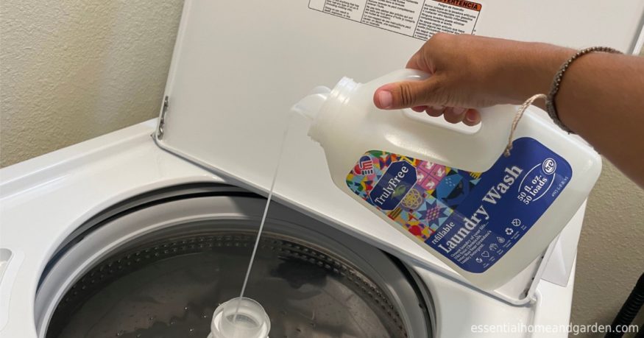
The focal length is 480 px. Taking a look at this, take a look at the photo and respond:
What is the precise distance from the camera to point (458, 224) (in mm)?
680

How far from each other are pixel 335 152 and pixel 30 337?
438 millimetres

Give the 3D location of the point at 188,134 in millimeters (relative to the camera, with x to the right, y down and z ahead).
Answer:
(-277, -72, 1002)

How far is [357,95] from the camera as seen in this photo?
26.0 inches

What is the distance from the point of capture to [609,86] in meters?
0.46

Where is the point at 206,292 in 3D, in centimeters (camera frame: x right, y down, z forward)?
(-23, 25, 96)

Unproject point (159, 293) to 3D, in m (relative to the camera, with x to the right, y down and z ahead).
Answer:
(-0.31, 0.24, 0.92)

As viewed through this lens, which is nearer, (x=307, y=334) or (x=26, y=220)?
(x=26, y=220)

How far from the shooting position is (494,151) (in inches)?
25.0

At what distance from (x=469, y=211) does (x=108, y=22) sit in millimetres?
848

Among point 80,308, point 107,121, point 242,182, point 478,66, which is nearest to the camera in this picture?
point 478,66

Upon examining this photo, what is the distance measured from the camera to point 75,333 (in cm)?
79

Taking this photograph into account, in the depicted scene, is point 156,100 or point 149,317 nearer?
point 149,317

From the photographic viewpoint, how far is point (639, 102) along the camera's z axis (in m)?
0.43

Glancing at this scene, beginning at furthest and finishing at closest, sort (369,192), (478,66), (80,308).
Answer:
(80,308), (369,192), (478,66)

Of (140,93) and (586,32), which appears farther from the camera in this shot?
(140,93)

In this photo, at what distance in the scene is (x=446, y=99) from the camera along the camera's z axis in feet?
2.01

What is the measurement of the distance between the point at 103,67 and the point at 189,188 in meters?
0.35

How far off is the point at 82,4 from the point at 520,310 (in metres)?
1.00

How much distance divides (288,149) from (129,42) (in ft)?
1.59

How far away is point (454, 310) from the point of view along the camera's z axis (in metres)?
0.77

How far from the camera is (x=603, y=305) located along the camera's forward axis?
1374 millimetres

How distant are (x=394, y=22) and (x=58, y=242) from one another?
0.63m
